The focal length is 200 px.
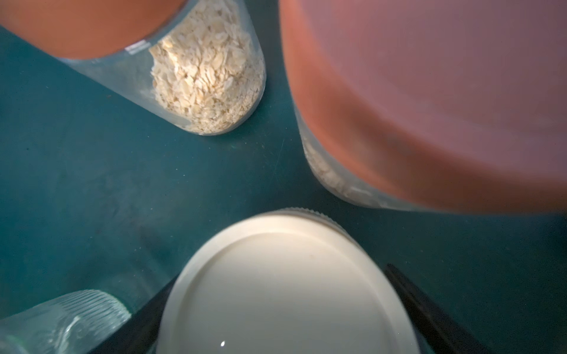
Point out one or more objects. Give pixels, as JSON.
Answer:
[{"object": "beige lid", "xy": [284, 290]}]

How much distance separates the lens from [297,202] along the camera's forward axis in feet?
0.450

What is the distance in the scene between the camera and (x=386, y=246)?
12.4 cm

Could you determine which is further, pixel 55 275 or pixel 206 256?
pixel 55 275

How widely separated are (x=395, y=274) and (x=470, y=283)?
0.070m

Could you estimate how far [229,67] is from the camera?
4.04 inches

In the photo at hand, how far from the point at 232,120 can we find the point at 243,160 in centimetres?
2.9

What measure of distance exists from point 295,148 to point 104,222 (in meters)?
0.160

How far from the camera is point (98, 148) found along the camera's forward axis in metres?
0.170

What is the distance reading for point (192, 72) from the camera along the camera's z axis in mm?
91

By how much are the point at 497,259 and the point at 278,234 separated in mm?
138

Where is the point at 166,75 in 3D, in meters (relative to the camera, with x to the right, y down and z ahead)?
(-0.052, -0.037, 0.087)

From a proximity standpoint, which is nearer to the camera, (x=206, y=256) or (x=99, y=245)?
(x=206, y=256)

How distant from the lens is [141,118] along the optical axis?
0.170 meters

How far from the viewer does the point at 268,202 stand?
0.140 m

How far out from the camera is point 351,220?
13.0 cm

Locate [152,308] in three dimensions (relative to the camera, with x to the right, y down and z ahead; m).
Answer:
(-0.047, 0.047, 0.070)

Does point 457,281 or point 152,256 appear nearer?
point 457,281
